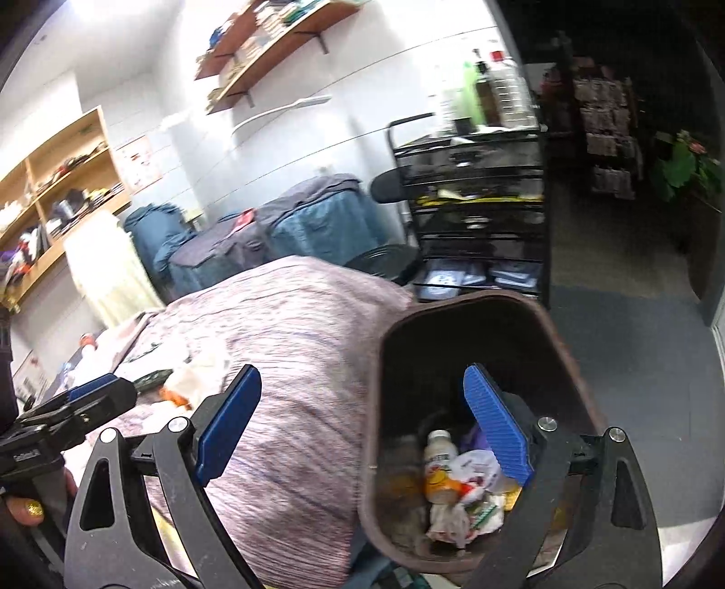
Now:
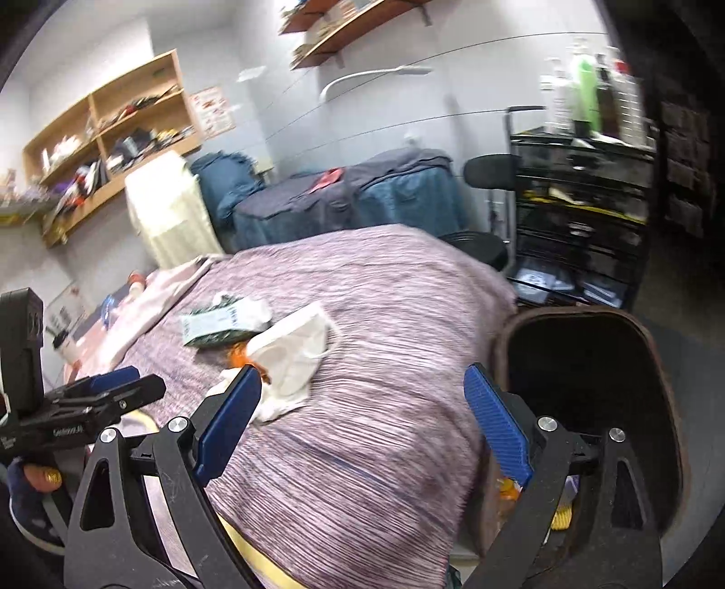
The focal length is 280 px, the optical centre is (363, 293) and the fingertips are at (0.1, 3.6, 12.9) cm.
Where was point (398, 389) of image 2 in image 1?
[266, 395]
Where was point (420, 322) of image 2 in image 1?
[288, 339]
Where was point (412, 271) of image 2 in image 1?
[289, 297]
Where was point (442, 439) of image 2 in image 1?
[308, 433]
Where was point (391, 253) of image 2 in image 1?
[277, 284]
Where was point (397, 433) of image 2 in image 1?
[264, 429]
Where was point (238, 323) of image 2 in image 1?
[162, 364]
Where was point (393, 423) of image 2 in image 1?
[261, 421]
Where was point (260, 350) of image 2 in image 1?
[179, 383]
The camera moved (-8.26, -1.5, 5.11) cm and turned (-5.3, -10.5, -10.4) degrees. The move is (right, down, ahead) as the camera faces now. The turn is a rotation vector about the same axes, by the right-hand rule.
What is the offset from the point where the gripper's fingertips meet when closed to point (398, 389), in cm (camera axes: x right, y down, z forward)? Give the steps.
Match in image 1: (266, 395)
Lens distortion: too large to triangulate
Estimated depth ≈ 19.8 cm
Right of the camera ≈ 2.6 cm
Down from the camera ≈ 7.2 cm
Offset = (right, down, depth) - fingertips = (2.6, 7.2, 19.8) - (0.1, 3.6, 12.9) = (2.5, 3.6, 6.9) cm
Between the fingers? no
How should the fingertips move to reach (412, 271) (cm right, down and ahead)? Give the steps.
Match in image 1: (289, 297)
Lens distortion: small
Without the rotation = (289, 297) rotated by (5.3, 10.5, 10.4) degrees = (344, 263)
Disparity in x = 344 - 412 = -68 px
Pixels from centre = 344 - 363 = -19 px
Depth = (focal length · move right - pixels from centre · move ahead) / disparity = (280 · (-8.26) - (-19) · 5.11) / (-68) = (-2312.8 - (-97.09)) / (-68) = -2215.71 / (-68) = 32.6 cm
Right of the camera = (x - centre x) · depth / focal length = (412 - 363) · 32.6 / 280 = 5.7 cm
Down from the camera = (y - centre y) · depth / focal length = (271 - 293) · 32.6 / 280 = -2.6 cm
Offset = (right, down, depth) - fingertips = (5.7, -2.6, 32.6) - (0.1, 3.6, 12.9) = (5.6, -6.2, 19.7) cm
Between the fingers? no
